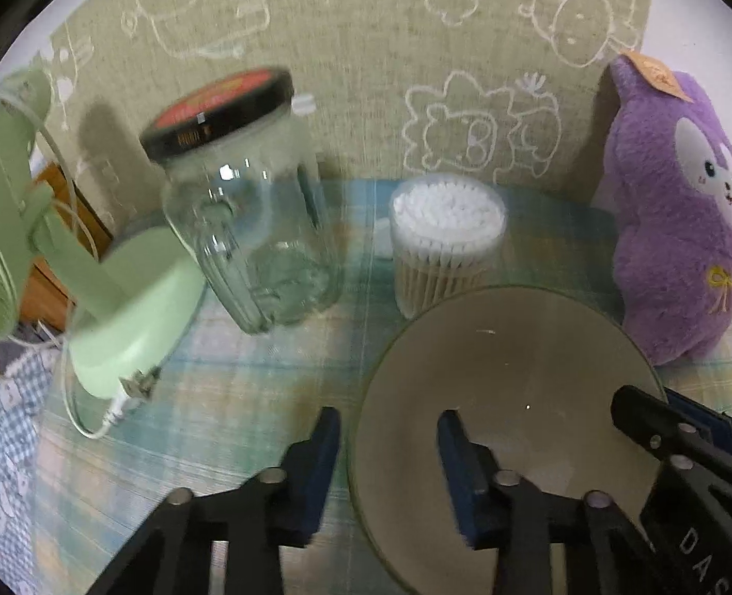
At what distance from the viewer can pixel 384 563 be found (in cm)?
6.7

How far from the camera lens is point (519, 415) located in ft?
0.402

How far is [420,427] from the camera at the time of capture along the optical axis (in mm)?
107

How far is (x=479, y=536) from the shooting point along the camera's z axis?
55mm

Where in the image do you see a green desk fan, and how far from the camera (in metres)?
(125, 304), 0.205 metres

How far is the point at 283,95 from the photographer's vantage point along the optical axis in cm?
10.7

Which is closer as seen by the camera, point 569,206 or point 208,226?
point 208,226

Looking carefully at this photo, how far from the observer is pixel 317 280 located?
7.06 inches

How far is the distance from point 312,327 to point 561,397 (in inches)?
5.78

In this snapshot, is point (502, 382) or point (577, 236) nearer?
point (502, 382)

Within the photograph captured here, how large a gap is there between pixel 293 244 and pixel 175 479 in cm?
15.8

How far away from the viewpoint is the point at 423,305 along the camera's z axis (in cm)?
16.9

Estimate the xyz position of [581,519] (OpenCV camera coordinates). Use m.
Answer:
(0.054, 0.054, 0.051)

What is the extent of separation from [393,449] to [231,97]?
0.139m

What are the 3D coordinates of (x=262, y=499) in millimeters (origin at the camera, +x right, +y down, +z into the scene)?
(-27, 49, 64)

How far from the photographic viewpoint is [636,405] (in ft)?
0.271

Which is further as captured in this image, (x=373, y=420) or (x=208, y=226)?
(x=208, y=226)

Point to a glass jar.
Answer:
(249, 222)

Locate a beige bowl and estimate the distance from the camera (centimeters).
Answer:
(513, 366), 12.0 centimeters

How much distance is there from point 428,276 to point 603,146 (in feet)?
0.684
